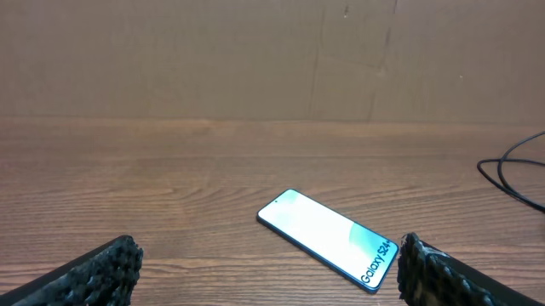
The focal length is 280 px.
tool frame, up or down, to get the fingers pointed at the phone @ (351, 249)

down

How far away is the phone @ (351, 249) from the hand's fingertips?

24.0 centimeters

